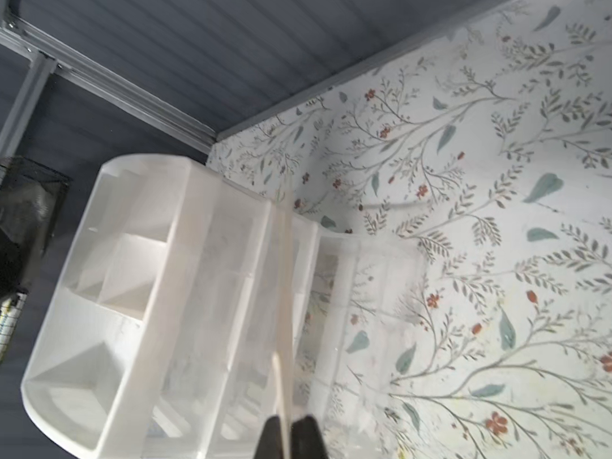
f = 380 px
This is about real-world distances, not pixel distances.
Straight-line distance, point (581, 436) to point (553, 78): 10.7 in.
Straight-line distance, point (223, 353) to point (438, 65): 15.1 in.
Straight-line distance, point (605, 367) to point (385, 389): 7.0 in.
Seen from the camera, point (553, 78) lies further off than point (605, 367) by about 3.3 in.
